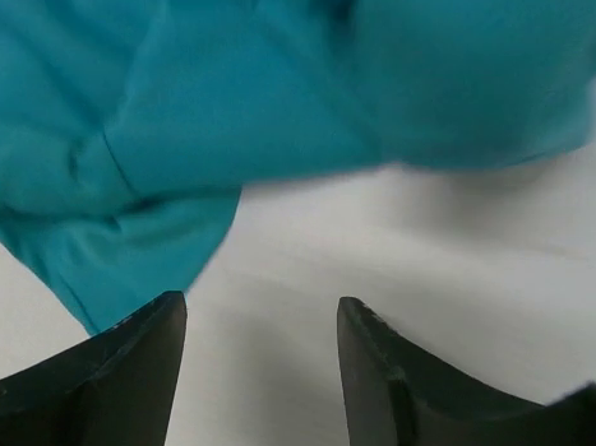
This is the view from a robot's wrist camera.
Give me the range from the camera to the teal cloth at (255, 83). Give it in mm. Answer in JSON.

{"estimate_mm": 167}

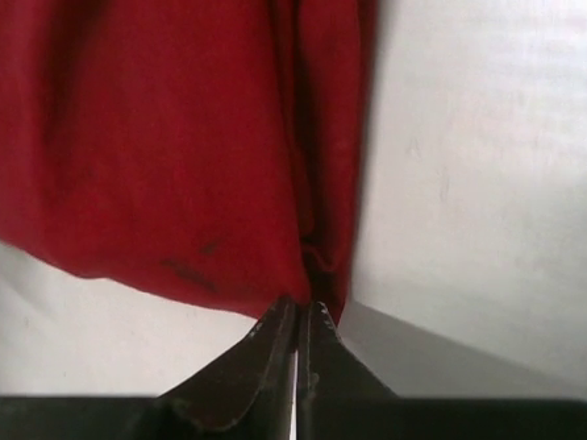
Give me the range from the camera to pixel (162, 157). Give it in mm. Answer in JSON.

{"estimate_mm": 176}

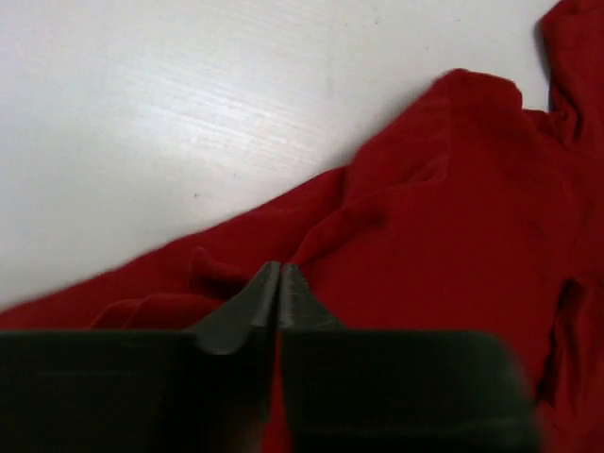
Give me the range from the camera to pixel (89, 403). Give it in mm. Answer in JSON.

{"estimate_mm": 31}

